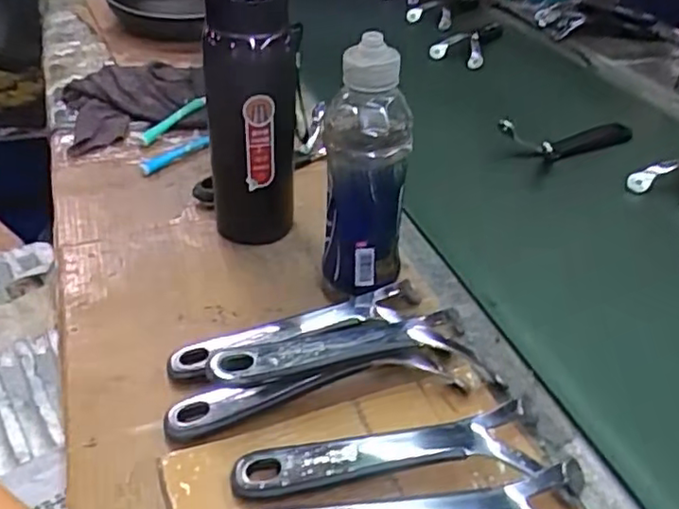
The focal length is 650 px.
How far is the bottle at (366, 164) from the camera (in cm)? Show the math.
Edges: (368, 30), (366, 293)
True size ≈ 21.2 cm
Apparent size = √((368 - 366)² + (293 - 30)²) = 263 px
Distance = focal length × true size / apparent size = 650 × 21.2 / 263 = 52.4 cm
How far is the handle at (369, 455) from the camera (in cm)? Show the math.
Edges: (231, 487), (535, 459)
True size ≈ 20.3 cm
Apparent size = √((535 - 231)² + (487 - 459)²) = 305 px
Distance = focal length × true size / apparent size = 650 × 20.3 / 305 = 43.3 cm
